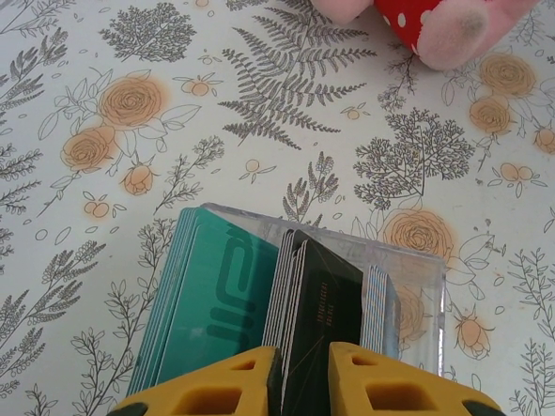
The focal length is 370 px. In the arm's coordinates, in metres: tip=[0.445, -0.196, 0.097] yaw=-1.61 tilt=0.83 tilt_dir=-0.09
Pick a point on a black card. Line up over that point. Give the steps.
Black card: pixel (319, 300)
Where the gripper would land: (300, 365)
Error right in the image: about 0.008 m
Error up in the image: about 0.022 m
Image right, in the arm's axes = (cos(yaw), sin(yaw)) = (cos(-1.61), sin(-1.61)) = (-0.039, -0.999)
Image up, in the arm's axes = (-sin(yaw), cos(yaw)) = (0.999, -0.039)
Move = error right * image right + error up * image up = 0.008 * (-0.039, -0.999) + 0.022 * (0.999, -0.039) = (0.022, -0.009) m
New position = tip + move = (0.445, -0.196) + (0.022, -0.009) = (0.467, -0.205) m
Length of the move = sqrt(0.022^2 + (-0.009)^2) = 0.024 m
Lined up already (within 0.02 m)? 0.024 >= 0.02, so no
